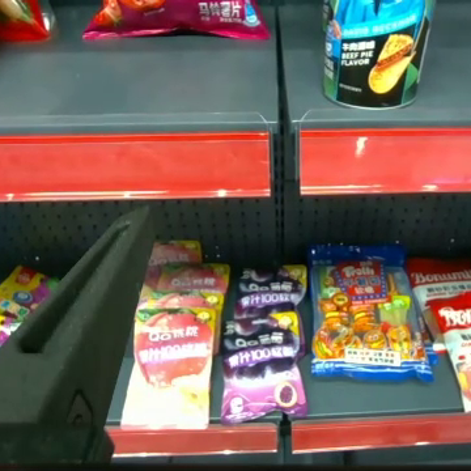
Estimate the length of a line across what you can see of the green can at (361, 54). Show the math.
True size ≈ 6.1 cm
Opposite edges: (325, 54), (423, 54)
Apparent size = 423 − 325 = 98 px
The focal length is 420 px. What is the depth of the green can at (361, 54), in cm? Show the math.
Distance = focal length × true size ÷ apparent size = 420 × 6.1 ÷ 98 = 26.1 cm
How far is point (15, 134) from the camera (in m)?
0.25
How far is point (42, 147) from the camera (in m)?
0.25
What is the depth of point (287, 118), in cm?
28.0
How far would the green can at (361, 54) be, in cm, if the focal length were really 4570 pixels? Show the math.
Distance = focal length × true size ÷ apparent size = 4570 × 6.1 ÷ 98 = 284.5 cm
